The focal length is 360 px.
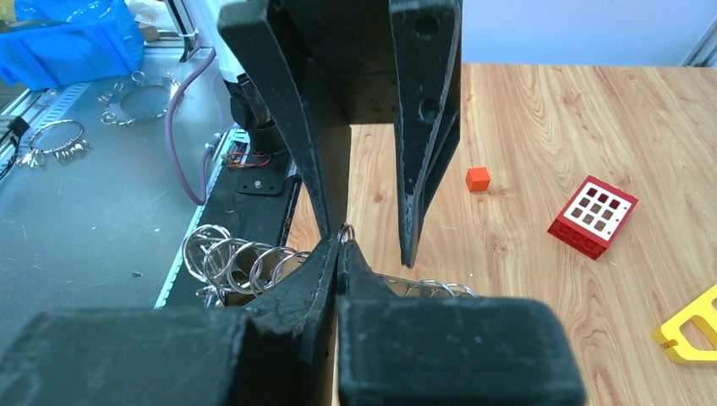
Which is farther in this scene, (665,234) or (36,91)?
(36,91)

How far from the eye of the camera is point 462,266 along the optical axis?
44.9 centimetres

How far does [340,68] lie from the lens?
0.532 feet

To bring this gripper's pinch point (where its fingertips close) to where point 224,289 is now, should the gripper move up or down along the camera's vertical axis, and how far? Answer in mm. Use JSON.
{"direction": "down", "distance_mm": 87}

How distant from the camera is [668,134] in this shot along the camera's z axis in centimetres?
56.7

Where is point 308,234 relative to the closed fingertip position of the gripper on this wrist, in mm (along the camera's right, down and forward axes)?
(-57, 27, 338)

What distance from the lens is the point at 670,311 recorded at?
40.3cm

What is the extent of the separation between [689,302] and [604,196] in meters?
0.144

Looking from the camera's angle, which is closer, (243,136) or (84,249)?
(84,249)

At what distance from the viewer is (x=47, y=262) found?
47.8 centimetres

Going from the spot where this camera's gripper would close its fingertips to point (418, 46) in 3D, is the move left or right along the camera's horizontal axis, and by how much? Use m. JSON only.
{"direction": "right", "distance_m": 0.027}

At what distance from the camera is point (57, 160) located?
1.950 feet

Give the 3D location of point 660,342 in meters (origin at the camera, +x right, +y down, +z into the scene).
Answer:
(0.323, 0.150, 0.380)

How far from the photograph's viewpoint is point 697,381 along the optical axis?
0.360m

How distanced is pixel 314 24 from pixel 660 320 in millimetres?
482

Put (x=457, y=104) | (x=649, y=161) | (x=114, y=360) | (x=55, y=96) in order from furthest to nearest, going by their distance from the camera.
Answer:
1. (x=55, y=96)
2. (x=649, y=161)
3. (x=457, y=104)
4. (x=114, y=360)

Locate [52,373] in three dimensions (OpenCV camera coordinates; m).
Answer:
(-0.026, 0.015, 0.031)

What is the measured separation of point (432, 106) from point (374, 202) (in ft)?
1.240

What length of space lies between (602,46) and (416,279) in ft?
2.062

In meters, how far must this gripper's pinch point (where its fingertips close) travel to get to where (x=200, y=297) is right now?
0.354

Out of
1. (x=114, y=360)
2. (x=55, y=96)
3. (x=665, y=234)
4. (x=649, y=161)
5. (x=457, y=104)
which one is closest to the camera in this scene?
(x=114, y=360)

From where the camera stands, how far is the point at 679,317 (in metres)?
0.383

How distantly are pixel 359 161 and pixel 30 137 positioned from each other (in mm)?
584

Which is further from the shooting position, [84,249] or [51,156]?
[51,156]

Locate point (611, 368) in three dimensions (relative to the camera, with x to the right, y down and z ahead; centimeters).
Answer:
(26.6, 17.3, 37.1)

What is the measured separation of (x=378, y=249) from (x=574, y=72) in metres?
0.530

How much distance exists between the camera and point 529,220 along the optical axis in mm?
484
